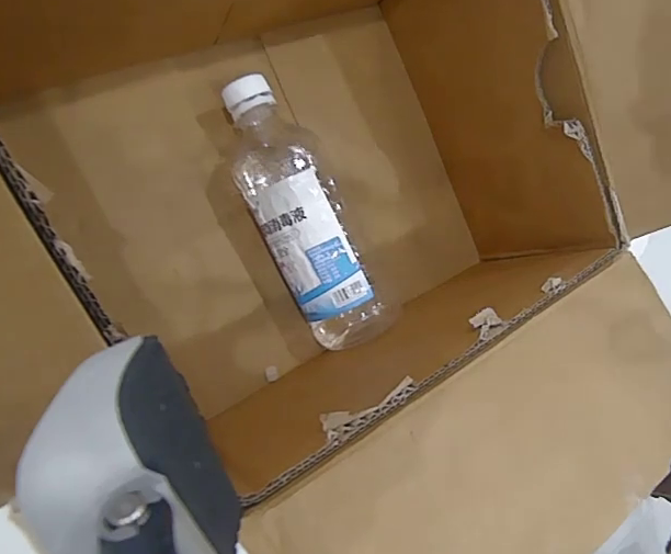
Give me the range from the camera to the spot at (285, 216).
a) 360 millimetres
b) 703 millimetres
a
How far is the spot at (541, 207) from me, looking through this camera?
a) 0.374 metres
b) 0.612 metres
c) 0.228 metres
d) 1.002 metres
a
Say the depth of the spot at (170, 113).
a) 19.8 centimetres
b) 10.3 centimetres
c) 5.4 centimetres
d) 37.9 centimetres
d
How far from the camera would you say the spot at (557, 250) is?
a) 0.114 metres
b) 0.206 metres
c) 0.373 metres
c
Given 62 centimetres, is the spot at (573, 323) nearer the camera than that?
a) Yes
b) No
a
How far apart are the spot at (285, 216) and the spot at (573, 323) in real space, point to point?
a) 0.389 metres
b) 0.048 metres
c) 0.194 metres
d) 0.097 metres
c
